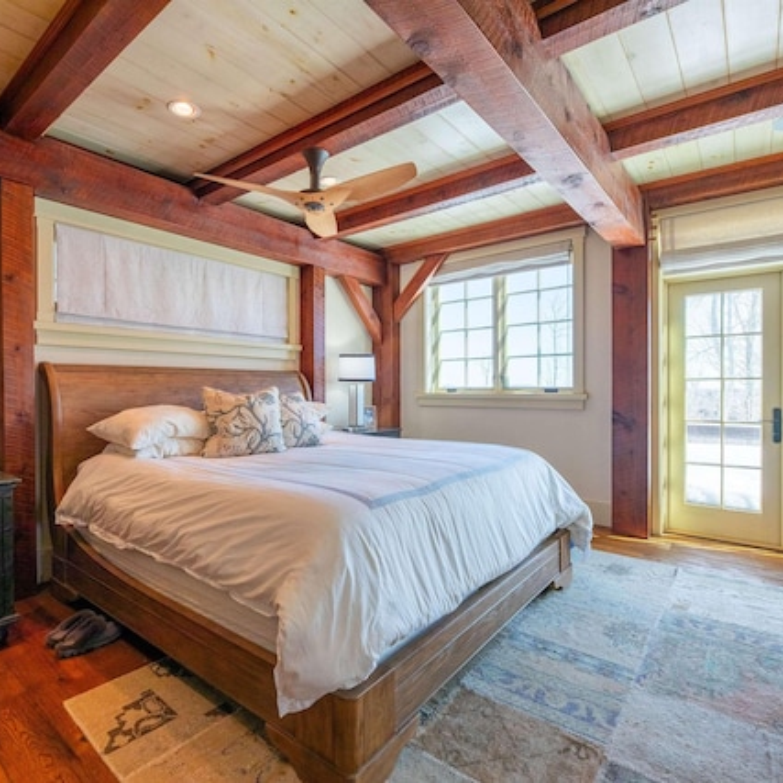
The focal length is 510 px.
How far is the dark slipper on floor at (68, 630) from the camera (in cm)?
230.7
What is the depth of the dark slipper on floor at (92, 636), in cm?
225.2
